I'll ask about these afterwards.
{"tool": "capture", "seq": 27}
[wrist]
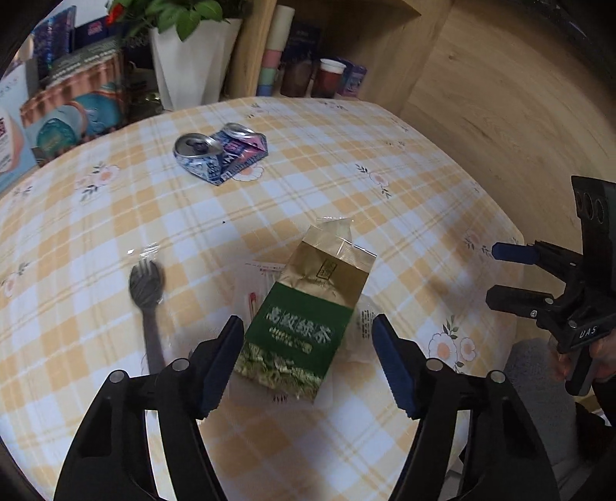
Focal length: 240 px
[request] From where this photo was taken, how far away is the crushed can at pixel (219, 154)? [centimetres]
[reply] 21.4 cm.
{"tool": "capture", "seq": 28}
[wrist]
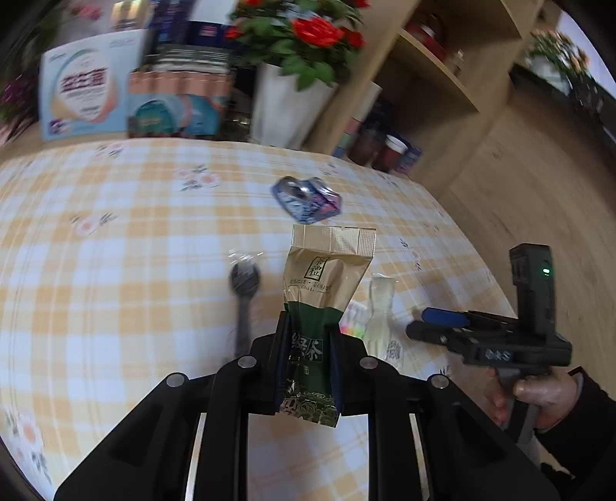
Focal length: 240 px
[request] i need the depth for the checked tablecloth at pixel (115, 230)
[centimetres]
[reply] 19.0 cm.
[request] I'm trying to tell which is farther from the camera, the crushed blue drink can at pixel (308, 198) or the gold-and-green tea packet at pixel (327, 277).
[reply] The crushed blue drink can, I'd say.
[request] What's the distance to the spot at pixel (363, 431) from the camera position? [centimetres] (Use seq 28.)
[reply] It's 16.5 cm away.
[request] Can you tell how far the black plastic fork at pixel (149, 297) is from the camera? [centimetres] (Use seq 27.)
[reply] About 14.2 cm from the camera.
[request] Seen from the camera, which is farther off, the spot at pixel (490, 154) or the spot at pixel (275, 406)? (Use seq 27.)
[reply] Probably the spot at pixel (490, 154).
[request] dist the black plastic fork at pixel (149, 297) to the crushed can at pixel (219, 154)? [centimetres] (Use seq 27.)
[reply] I get 15.3 cm.
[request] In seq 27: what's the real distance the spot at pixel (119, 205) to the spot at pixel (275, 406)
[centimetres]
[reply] ~22.7 cm
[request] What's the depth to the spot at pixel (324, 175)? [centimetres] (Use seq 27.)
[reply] Estimated at 27.4 cm.
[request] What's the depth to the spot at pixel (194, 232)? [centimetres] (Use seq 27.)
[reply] Its depth is about 18.5 cm.
